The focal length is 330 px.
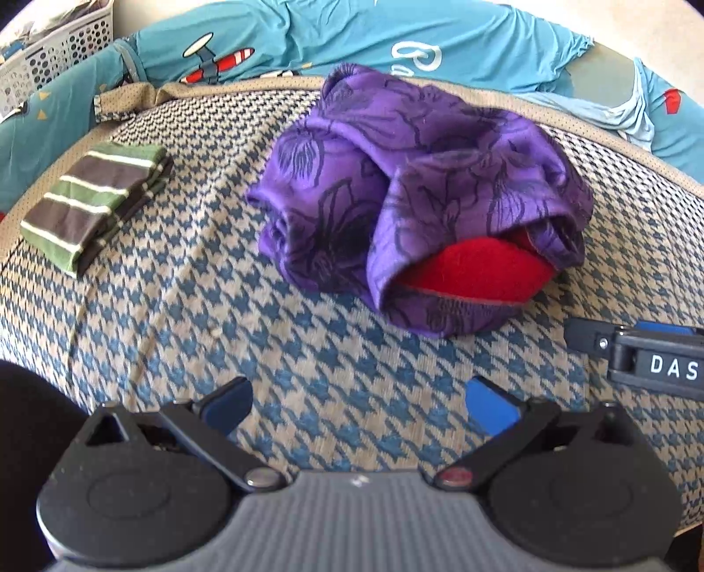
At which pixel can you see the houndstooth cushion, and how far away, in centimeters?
[308, 352], 20.2 centimeters

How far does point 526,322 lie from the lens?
21.2cm

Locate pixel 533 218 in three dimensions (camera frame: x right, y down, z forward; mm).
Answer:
(91, -44, 150)

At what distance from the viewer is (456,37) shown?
1.149 feet

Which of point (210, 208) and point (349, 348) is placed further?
point (210, 208)

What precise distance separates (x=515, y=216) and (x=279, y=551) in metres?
0.171

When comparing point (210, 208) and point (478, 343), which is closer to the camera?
point (478, 343)

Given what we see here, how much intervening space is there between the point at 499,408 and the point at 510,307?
0.258ft

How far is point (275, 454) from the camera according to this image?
0.170 metres

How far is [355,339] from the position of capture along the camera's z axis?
207 millimetres

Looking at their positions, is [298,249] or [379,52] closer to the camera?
[298,249]

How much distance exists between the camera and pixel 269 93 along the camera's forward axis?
0.423m

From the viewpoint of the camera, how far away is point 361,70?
0.234m

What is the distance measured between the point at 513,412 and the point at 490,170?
5.27 inches

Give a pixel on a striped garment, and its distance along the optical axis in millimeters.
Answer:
(88, 207), 257 millimeters

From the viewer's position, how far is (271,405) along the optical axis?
184 mm

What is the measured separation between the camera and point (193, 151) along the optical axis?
1.130 feet

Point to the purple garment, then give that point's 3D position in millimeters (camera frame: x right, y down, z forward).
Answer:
(396,185), at (16, -52, 138)

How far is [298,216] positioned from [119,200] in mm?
249

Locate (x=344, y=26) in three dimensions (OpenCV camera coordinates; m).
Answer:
(-0.023, -0.424, 0.370)
